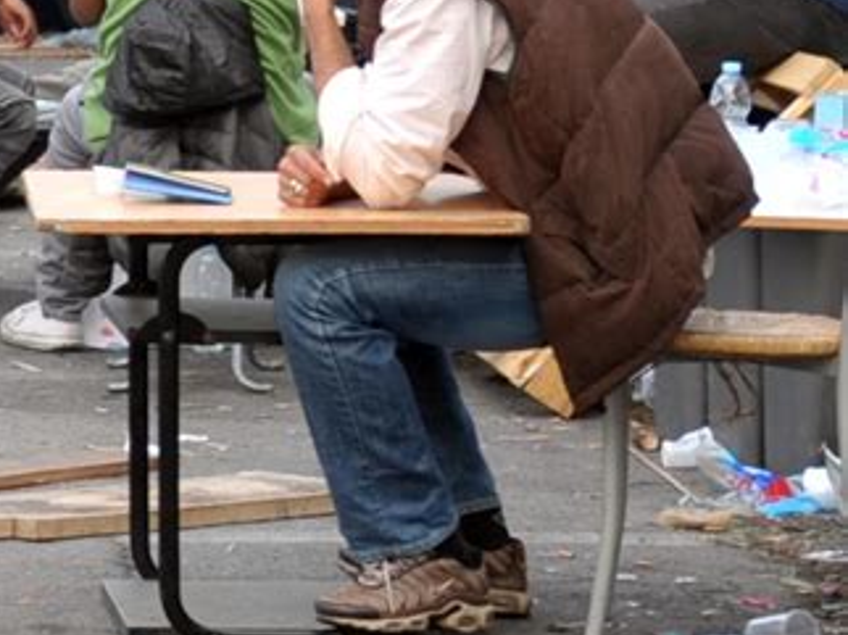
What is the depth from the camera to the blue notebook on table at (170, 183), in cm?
928.4
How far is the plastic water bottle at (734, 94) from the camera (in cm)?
1184.7
